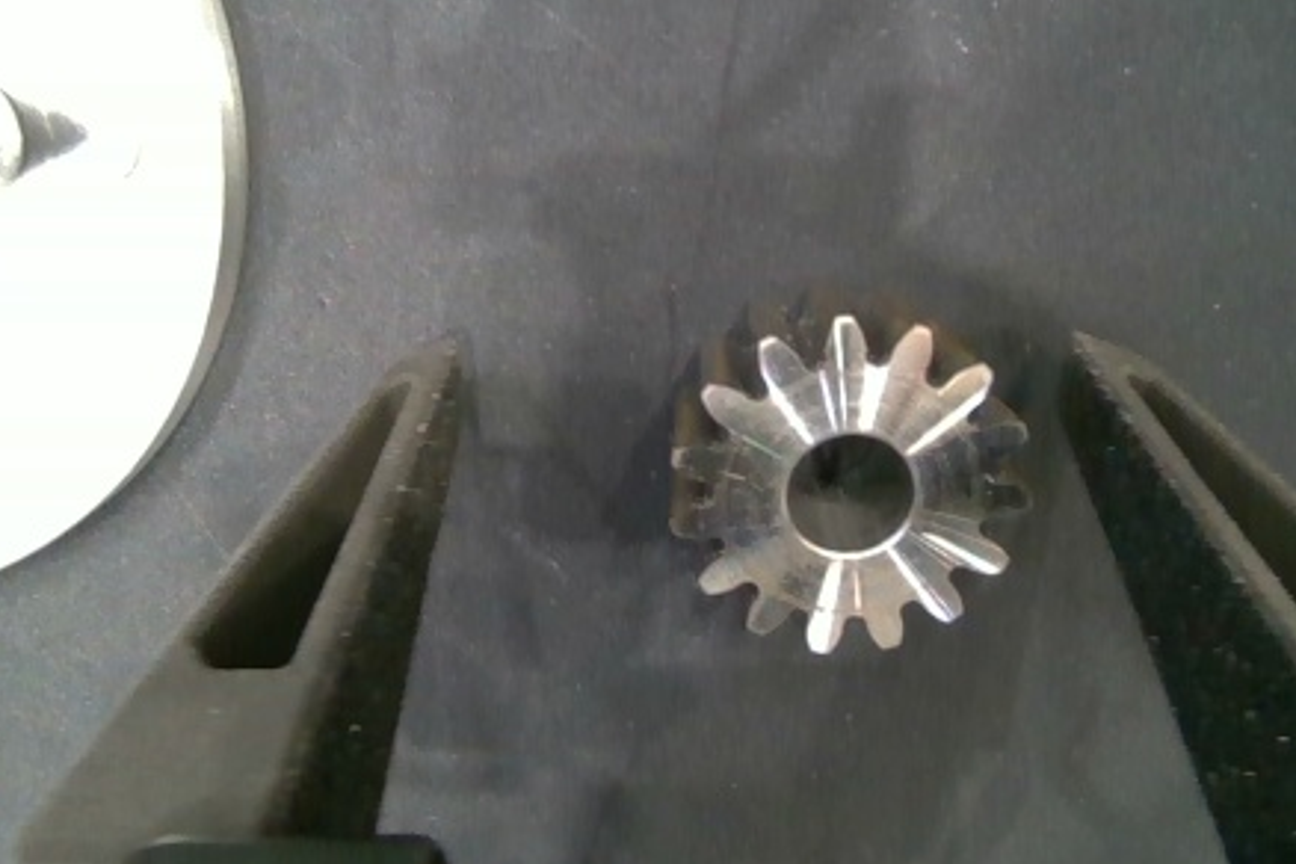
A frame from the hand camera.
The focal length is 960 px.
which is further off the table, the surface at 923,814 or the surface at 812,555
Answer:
surface at 812,555
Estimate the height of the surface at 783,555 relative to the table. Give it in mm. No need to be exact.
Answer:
21
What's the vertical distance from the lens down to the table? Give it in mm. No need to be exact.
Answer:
127
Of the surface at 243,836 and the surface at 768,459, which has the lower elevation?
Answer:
surface at 768,459
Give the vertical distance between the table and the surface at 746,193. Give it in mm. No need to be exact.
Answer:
0
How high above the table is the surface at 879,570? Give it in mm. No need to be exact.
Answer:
22
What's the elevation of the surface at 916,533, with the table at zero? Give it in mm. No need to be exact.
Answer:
22
